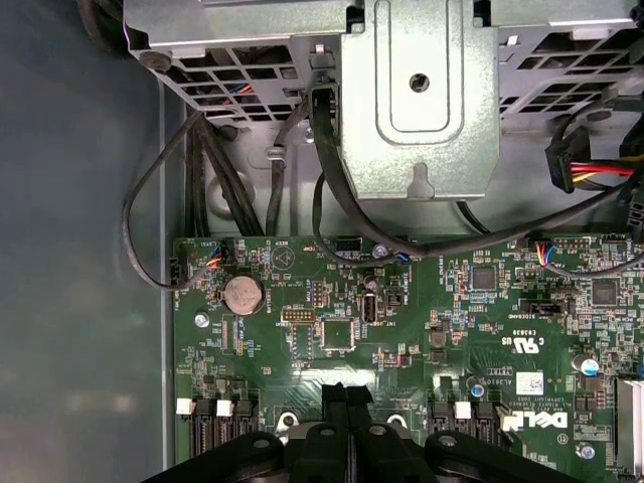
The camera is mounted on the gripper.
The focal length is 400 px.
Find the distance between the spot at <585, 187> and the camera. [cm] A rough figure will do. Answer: Roughly 18 centimeters.
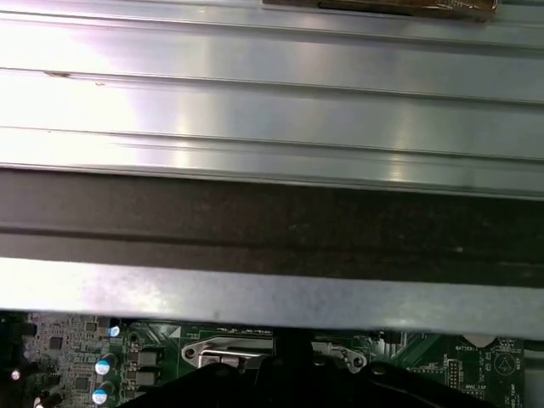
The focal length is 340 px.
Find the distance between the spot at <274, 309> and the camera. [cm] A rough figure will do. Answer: Roughly 12 centimeters.
